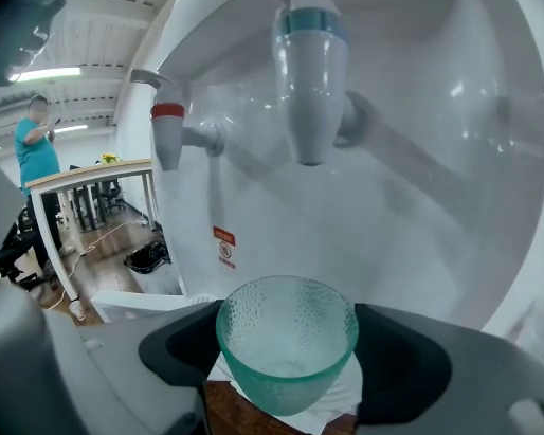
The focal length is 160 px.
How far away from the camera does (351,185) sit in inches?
3.34

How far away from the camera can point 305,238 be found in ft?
0.360

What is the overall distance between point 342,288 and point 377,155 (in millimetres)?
90

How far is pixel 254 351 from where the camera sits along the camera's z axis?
7.7cm

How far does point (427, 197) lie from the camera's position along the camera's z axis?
0.062 m

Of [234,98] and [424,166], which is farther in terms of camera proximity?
[234,98]

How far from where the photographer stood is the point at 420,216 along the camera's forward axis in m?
0.066

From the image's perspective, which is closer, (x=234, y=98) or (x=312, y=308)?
(x=312, y=308)

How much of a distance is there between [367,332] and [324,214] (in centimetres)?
7.0

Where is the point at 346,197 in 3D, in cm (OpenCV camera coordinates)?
(4.4, -1.2, 8.8)

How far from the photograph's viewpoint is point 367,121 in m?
0.071

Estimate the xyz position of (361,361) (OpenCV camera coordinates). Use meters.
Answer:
(0.042, 0.071, 0.054)

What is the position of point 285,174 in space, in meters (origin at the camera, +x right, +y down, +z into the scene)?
(0.009, -0.030, 0.108)

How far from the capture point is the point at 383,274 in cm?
8.3

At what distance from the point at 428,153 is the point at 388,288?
0.276 ft

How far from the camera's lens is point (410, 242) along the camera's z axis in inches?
2.79

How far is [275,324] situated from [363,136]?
0.120 metres

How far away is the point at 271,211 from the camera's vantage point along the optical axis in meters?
0.121

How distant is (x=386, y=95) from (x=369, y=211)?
0.066m

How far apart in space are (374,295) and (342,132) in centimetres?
10.7
